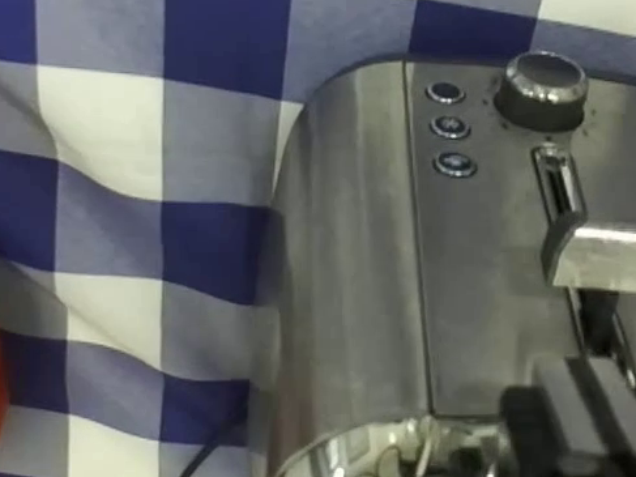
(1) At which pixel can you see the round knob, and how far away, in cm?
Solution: (543, 90), 27.6 centimeters
